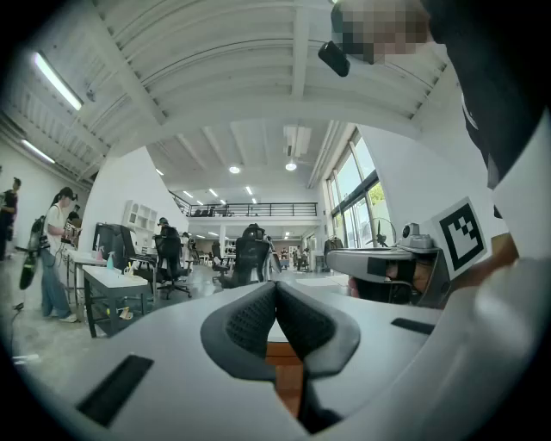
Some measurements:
From this vantage point, how far off is the spot at (178,142)? -> 4.74 meters
What's the distance to the spot at (252,151) from the camera position? -> 5.94 meters
The spot at (218,259) and the spot at (181,131): distance? -> 3.17 meters
Has the spot at (344,193) got more than 8 meters of space between it and the camera? -> no
Can you measure the spot at (388,170) to the spot at (178,142)? -> 7.82 meters
